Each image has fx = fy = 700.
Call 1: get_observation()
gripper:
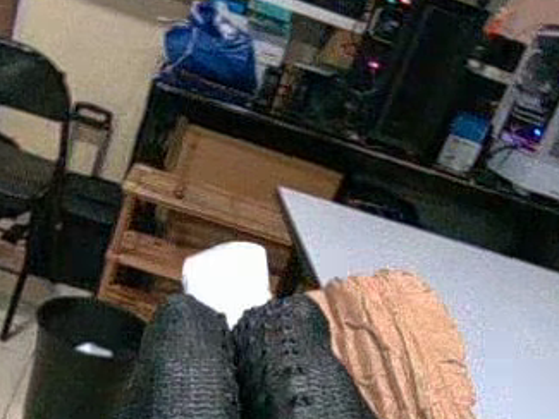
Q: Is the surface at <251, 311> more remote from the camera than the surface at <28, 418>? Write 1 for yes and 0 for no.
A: 0
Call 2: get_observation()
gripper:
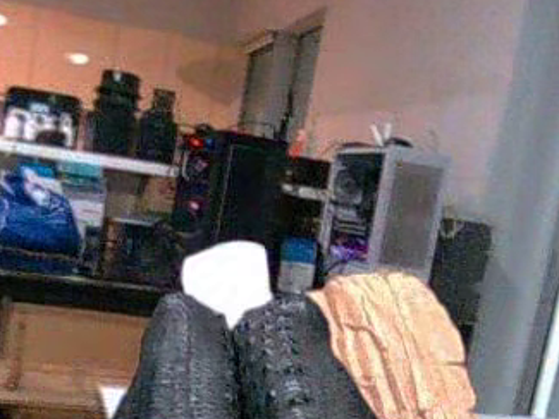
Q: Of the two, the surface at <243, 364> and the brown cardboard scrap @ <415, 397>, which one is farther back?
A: The brown cardboard scrap @ <415, 397>
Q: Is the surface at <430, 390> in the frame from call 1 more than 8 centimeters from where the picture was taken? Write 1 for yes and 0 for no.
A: 1
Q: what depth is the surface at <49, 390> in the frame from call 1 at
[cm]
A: 125.2 centimeters
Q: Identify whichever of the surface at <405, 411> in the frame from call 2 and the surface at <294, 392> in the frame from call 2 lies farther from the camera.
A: The surface at <405, 411> in the frame from call 2
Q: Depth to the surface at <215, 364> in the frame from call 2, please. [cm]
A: 7.9 centimeters
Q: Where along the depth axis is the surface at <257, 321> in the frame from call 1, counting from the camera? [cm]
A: 10.3 centimeters
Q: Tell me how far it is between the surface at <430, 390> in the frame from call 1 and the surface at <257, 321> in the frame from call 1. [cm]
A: 2.9 centimeters
